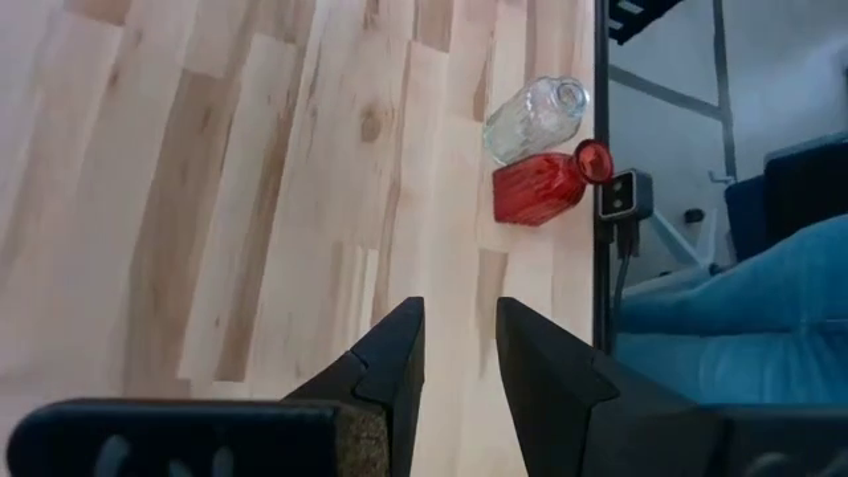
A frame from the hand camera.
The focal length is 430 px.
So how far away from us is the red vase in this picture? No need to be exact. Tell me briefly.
360mm.
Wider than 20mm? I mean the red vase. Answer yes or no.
Yes
